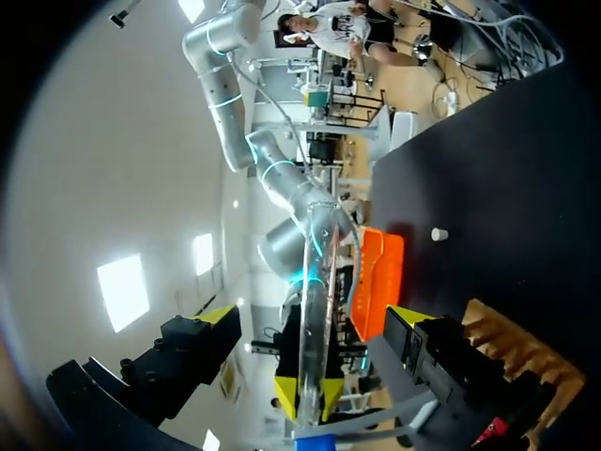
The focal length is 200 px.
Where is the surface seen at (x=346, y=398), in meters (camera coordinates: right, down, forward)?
(0.523, 2.420, 2.187)

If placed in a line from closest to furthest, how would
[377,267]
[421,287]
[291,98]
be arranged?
[421,287] < [377,267] < [291,98]

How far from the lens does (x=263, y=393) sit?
3.882 m

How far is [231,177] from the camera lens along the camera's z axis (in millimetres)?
4005

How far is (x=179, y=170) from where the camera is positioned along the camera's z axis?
2.169 m

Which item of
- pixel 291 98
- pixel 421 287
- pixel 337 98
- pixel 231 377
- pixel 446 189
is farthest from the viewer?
pixel 291 98

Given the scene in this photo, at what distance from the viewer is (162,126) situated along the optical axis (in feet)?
5.252

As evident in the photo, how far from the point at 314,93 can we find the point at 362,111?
132.6cm

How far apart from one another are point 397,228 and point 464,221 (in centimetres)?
24.6

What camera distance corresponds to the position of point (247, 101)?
4316 mm

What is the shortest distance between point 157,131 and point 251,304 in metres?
4.969

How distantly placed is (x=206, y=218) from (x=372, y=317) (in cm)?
334.0

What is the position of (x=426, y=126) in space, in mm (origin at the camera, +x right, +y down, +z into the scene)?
(849, -798, 1121)

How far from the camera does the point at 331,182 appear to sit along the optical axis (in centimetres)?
174.9

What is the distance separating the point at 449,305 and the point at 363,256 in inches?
13.08

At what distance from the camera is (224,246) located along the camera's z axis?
376.6 cm

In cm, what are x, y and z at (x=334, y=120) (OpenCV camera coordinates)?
(49.6, -236.3, 361.6)

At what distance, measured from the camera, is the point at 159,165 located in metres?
1.707

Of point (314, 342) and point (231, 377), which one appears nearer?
point (314, 342)

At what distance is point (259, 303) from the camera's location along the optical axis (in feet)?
17.534

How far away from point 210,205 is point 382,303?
3.543 metres

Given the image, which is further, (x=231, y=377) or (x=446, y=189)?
(x=231, y=377)

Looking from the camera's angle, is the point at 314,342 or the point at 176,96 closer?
the point at 314,342
